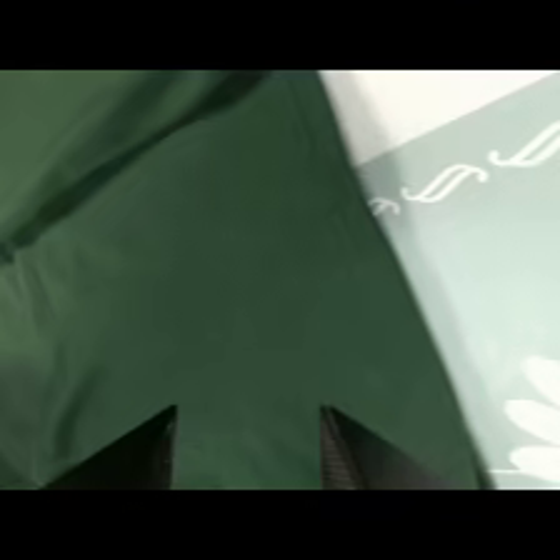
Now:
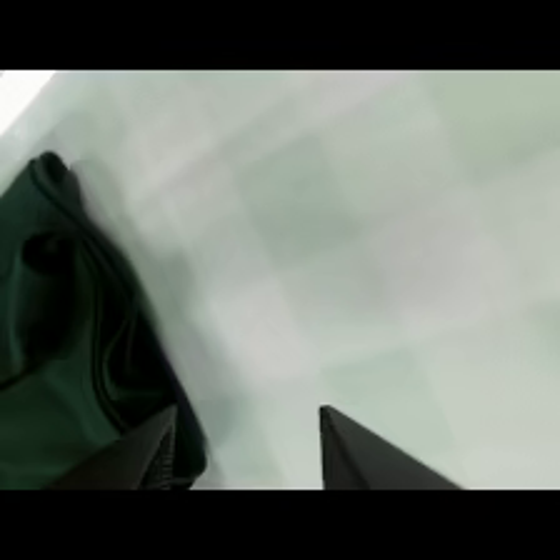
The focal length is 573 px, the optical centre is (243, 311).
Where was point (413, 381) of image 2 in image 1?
out of view
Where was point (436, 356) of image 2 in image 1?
out of view
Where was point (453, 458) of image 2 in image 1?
out of view
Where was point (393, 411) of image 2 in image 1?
out of view
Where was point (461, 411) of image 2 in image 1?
out of view
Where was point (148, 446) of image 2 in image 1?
on the gripper
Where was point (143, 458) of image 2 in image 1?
on the gripper
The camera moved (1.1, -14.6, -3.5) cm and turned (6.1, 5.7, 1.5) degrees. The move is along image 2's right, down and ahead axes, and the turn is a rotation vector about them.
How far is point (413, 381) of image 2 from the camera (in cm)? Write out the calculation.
Match in image 1: out of view, so can't triangulate
Depth by eye: about 21.4 cm
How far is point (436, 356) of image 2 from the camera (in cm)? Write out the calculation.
Match in image 1: out of view, so can't triangulate
Depth by eye: about 20.6 cm
